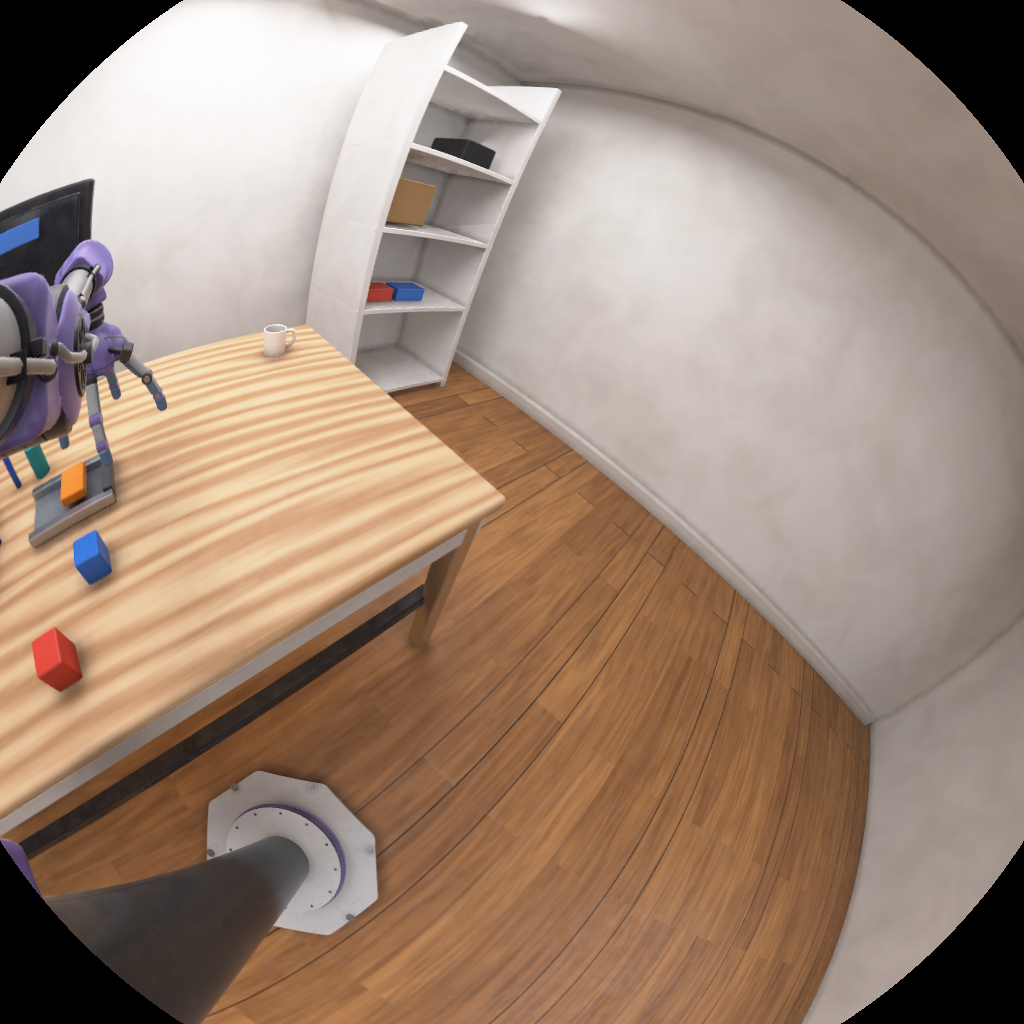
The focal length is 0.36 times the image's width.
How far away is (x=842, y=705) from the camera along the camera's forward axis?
173.3cm

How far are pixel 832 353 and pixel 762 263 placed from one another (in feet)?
2.08

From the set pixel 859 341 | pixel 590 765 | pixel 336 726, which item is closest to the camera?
pixel 336 726

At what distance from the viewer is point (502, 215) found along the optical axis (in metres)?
1.70

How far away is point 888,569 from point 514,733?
2.48m

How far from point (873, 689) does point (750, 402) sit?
252.6cm

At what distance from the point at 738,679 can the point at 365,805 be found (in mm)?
1887

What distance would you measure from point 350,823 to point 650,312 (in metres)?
2.77

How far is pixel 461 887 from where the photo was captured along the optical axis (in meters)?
0.68

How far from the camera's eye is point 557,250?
207.8 centimetres

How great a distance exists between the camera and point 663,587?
6.280 ft

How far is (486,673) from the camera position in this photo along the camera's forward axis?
1247 millimetres

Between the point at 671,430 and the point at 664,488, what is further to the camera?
the point at 664,488

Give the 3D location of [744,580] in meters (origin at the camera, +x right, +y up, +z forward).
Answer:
(1.583, -0.466, 2.123)

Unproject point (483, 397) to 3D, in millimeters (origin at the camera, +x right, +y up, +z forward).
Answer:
(-213, 854, 2643)

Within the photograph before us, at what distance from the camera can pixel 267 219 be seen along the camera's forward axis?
1326 millimetres

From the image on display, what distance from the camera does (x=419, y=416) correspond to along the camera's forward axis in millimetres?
2188

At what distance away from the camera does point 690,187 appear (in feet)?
4.53

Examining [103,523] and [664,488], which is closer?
[103,523]

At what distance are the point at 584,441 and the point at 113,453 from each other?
8.283 feet

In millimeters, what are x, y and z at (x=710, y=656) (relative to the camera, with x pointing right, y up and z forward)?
(1069, -778, 1672)

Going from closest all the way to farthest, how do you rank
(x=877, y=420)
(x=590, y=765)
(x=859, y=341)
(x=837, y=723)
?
(x=590, y=765) → (x=859, y=341) → (x=877, y=420) → (x=837, y=723)
